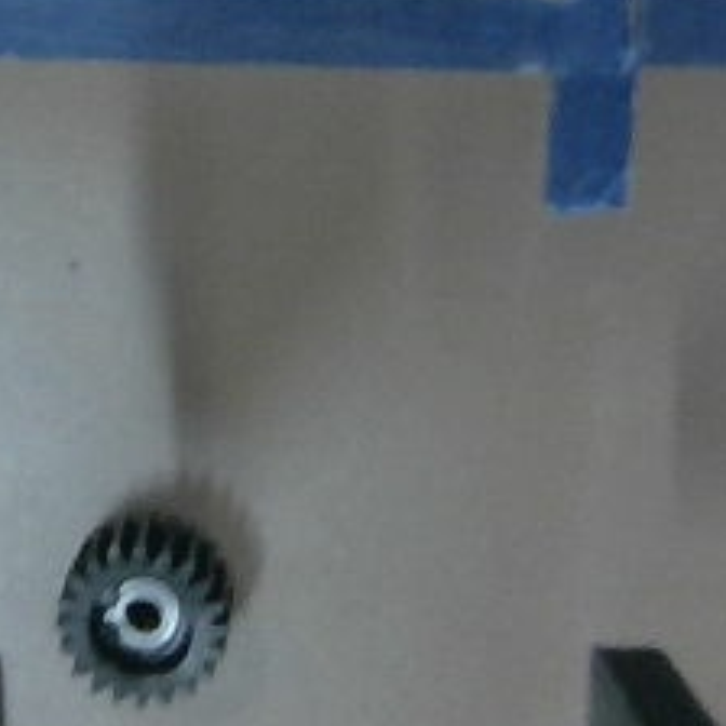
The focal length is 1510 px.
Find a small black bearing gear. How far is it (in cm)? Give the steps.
Position in the image: (150, 588)
Edges: (123, 697), (168, 518)
Size in the image = √((168 - 123)² + (697 - 518)²) = 185 px
Physical size ≈ 2.3 cm
Depth = focal length × physical size / size in the image = 1510 × 2.3 / 185 = 18.8 cm
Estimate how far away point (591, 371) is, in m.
0.187
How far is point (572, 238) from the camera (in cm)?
18.5
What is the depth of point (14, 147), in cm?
18.8
